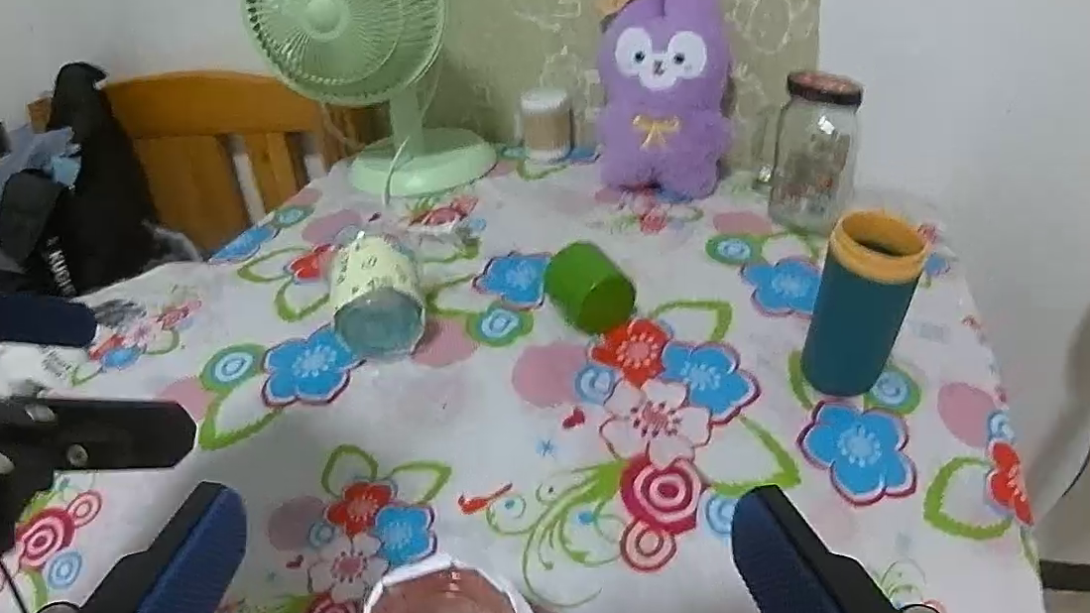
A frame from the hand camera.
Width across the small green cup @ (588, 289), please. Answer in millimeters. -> 67mm wide.
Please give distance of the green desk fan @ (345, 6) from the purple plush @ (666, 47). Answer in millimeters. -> The distance is about 302mm.
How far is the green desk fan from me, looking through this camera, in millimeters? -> About 484mm.
